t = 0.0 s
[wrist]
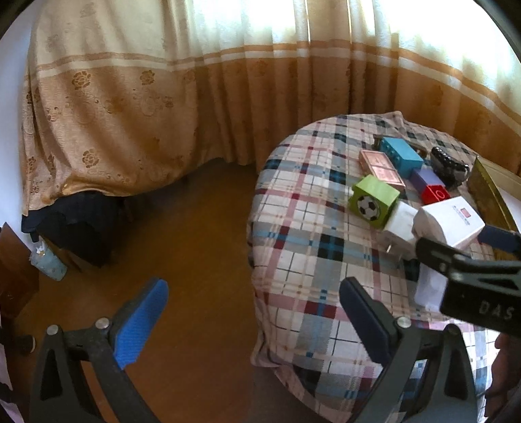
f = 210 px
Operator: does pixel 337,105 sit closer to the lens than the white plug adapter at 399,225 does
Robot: No
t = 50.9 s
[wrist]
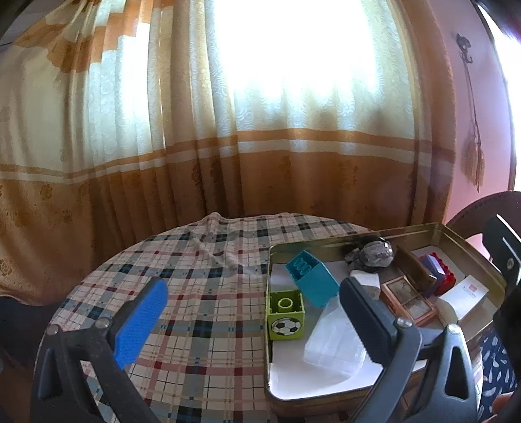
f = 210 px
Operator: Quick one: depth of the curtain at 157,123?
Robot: 658 millimeters
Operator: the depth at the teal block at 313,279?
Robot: 183 millimeters
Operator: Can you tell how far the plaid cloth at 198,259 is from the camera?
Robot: 330 millimeters
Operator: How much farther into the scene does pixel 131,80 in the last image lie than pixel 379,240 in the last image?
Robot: 413 millimeters
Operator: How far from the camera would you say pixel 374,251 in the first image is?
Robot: 154 millimeters
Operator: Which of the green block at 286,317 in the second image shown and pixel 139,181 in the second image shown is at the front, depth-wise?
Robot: The green block at 286,317 in the second image shown
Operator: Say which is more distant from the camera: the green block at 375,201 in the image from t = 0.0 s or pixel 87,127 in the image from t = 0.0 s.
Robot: Pixel 87,127 in the image from t = 0.0 s
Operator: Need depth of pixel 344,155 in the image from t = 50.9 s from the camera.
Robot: 502 millimeters
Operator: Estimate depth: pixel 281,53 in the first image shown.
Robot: 637 millimeters
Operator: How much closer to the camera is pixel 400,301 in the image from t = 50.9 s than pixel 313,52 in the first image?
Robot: 393 millimeters
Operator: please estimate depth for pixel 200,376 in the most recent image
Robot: 140 millimeters
